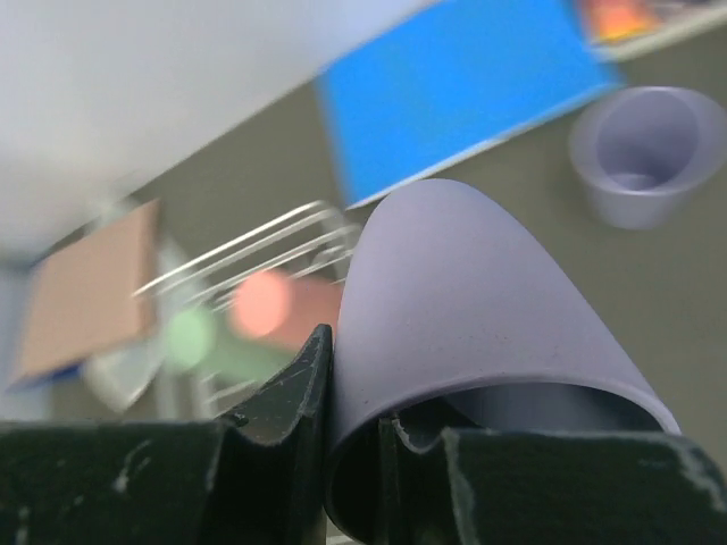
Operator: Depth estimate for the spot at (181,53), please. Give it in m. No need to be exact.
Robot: Approx. 0.58 m.
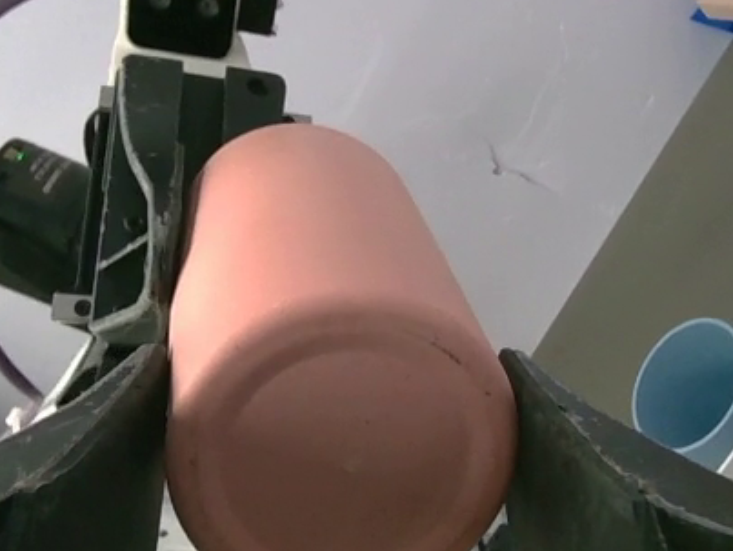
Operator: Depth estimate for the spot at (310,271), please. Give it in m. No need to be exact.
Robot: Approx. 0.12 m.
